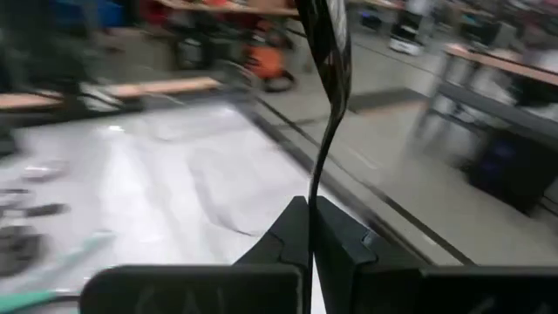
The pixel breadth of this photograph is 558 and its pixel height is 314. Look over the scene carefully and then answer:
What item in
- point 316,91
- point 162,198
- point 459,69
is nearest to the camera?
point 162,198

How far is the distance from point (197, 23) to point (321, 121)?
5.488ft

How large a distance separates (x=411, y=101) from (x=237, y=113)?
3389mm

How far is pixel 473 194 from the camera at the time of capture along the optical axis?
6.915 ft

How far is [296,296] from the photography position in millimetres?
35

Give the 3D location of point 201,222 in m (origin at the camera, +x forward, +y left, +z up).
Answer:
(0.418, 0.117, -0.096)

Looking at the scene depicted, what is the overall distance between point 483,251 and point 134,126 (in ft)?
6.349

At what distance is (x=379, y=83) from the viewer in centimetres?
393.1

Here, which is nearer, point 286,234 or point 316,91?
point 286,234

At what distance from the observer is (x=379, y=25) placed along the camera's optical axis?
5236 mm

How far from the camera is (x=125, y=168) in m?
0.489

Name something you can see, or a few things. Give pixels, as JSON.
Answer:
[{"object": "dark spoon", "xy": [337, 85]}]

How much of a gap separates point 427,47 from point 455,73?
121.54 inches

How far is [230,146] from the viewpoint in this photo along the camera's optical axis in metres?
0.595

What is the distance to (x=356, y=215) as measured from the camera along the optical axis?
1.560 feet

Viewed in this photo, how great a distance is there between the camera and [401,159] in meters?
2.374

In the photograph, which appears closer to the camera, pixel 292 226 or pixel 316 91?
pixel 292 226

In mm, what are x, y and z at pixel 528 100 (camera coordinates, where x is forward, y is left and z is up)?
(2227, -1982, 458)
